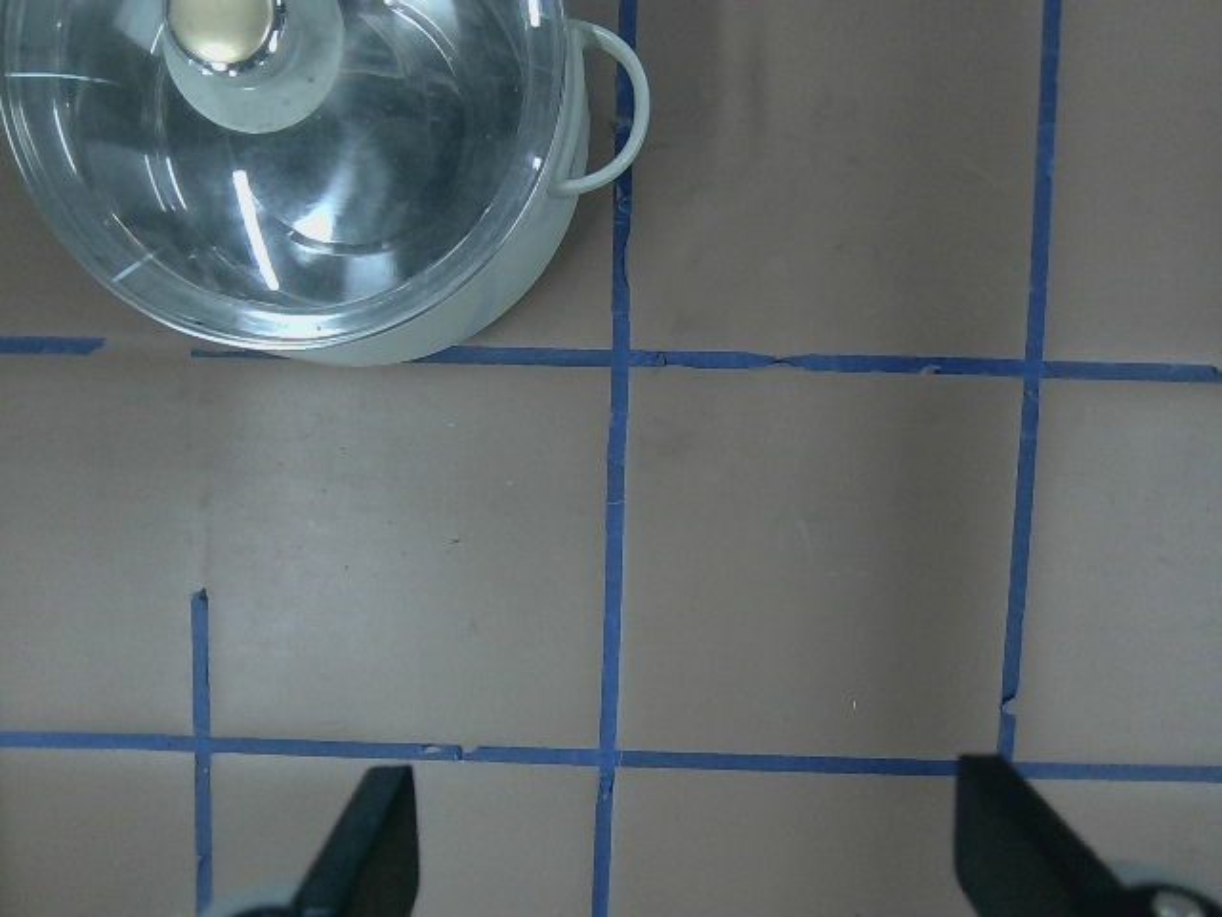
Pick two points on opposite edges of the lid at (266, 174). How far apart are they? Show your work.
Real size ≈ 21.7 cm
Edge pixels: (25, 174), (539, 174)
Size in pixels = 539 − 25 = 514 px
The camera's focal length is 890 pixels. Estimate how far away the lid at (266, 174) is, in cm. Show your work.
Depth = focal length × real size / size in pixels = 890 × 21.7 / 514 = 37.6 cm
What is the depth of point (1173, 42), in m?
0.492
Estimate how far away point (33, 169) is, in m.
0.373
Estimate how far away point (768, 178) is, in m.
0.502
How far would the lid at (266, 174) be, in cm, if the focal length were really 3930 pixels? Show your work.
Depth = focal length × real size / size in pixels = 3930 × 21.7 / 514 = 165.9 cm
